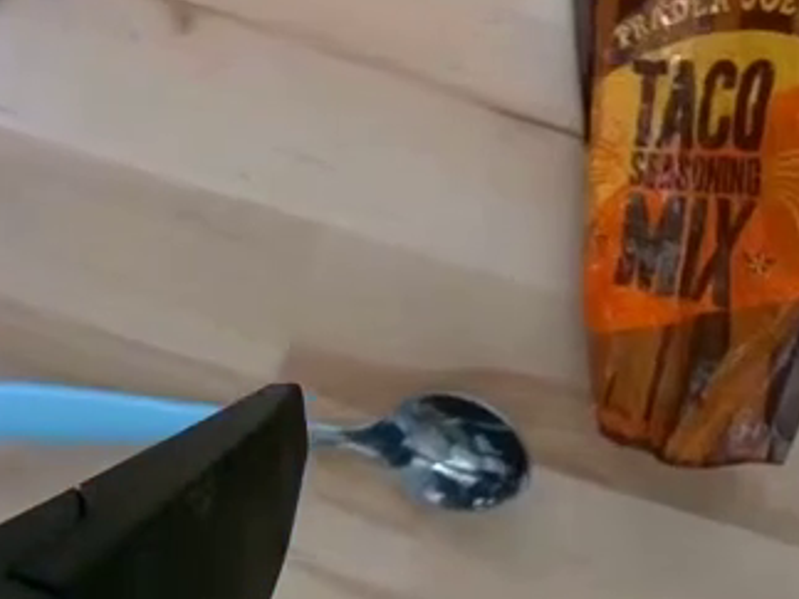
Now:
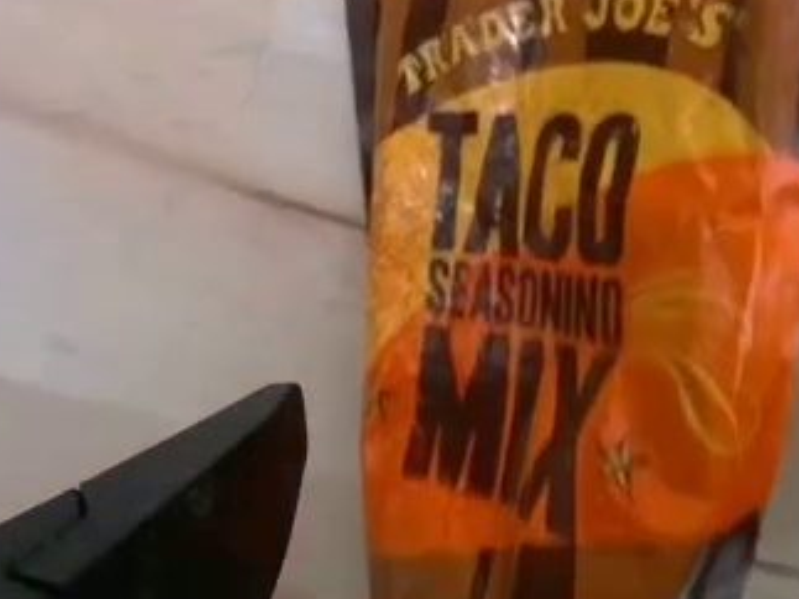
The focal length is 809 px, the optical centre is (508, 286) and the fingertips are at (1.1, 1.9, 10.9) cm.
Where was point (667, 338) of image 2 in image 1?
[788, 189]
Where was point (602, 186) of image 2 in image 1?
[750, 104]
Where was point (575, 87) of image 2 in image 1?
[733, 45]
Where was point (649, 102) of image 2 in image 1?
[781, 54]
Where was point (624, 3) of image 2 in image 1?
out of view
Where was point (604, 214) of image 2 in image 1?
[751, 120]
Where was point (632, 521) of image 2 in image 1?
[765, 294]
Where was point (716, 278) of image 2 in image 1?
out of view
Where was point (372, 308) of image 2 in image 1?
[591, 183]
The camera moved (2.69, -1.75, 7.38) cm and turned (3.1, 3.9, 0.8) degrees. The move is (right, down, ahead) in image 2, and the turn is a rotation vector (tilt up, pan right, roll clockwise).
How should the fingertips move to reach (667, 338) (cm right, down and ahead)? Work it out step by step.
Match in image 1: (788, 189)
Lens distortion: small
Corrected for the turn = (788, 189) rotated by (-3.1, -3.9, -0.8) degrees = (725, 231)
Disparity in y = 231 - 338 = -107 px
Pixels from centre = 231 - 286 = -55 px
Depth = (focal length × move down - pixels from centre × move ahead) / disparity = (809 × (-1.75) - (-55) × 7.38) / (-107) = (-1415.75 - (-405.9)) / (-107) = -1009.85 / (-107) = 9.4 cm
Right of the camera = (x - centre x) × depth / focal length = (667 - 508) × 9.4 / 809 = 1.8 cm
Down from the camera = (y - centre y) × depth / focal length = (338 - 286) × 9.4 / 809 = 0.6 cm
Offset = (right, down, depth) - fingertips = (1.8, 0.6, 9.4) - (1.1, 1.9, 10.9) = (0.7, -1.3, -1.5) cm
Is that point where the fingertips would close? maybe
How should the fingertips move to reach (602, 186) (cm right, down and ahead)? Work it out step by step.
Match in image 1: (750, 104)
Lens distortion: small
Corrected for the turn = (750, 104) rotated by (-3.1, -3.9, -0.8) degrees = (687, 149)
Disparity in x = 687 - 602 = 85 px
Pixels from centre = 687 - 508 = 179 px
Depth = (focal length × move right - pixels from centre × move ahead) / disparity = (809 × 2.69 - 179 × 7.38) / 85 = (2176.21 - 1321.02) / 85 = 855.19 / 85 = 10.1 cm
Right of the camera = (x - centre x) × depth / focal length = (602 - 508) × 10.1 / 809 = 1.2 cm
Down from the camera = (y - centre y) × depth / focal length = (186 - 286) × 10.1 / 809 = -1.2 cm
Offset = (right, down, depth) - fingertips = (1.2, -1.2, 10.1) - (1.1, 1.9, 10.9) = (0.1, -3.1, -0.8) cm
Is that point where the fingertips would close? no
